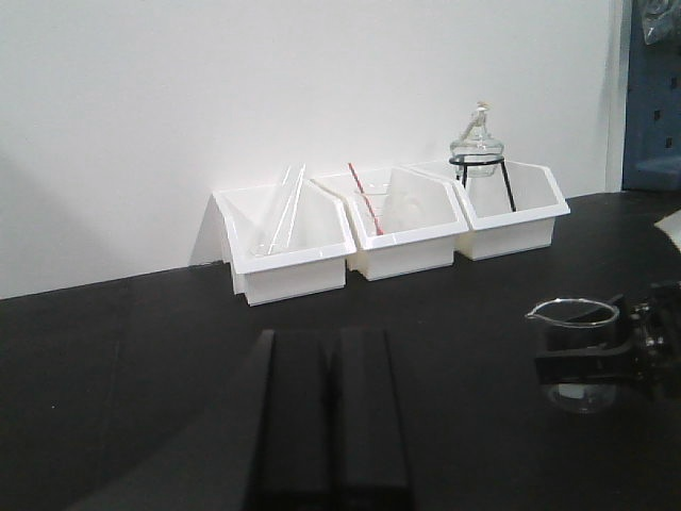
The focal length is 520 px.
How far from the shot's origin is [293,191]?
829 millimetres

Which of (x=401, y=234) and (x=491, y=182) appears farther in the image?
(x=491, y=182)

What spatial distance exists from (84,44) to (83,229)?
0.257 meters

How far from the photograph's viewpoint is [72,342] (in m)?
0.607

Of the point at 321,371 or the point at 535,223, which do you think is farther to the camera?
the point at 535,223

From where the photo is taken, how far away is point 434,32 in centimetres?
85.7

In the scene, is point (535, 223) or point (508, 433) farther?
point (535, 223)

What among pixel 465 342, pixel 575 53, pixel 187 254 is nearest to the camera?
pixel 465 342

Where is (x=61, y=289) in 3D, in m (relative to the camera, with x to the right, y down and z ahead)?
(-0.391, 0.083, 0.776)

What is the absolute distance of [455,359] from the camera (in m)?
0.498

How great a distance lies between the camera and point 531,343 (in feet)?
1.687

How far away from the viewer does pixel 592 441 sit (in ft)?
1.235

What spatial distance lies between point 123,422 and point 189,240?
1.318 ft

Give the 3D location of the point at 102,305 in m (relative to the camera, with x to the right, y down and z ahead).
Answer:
(-0.301, 0.097, 0.707)

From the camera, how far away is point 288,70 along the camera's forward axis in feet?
2.628

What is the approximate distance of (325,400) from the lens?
9.0 cm

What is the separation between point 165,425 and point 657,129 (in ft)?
3.311

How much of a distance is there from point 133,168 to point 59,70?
15.8cm

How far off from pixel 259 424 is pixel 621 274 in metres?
0.684

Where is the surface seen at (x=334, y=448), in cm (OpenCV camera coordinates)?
(0.1, 3.3, 8.0)

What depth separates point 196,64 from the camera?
29.92 inches

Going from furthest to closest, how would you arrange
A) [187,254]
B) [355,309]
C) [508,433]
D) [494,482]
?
[187,254]
[355,309]
[508,433]
[494,482]

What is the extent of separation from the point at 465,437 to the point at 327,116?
0.567 m
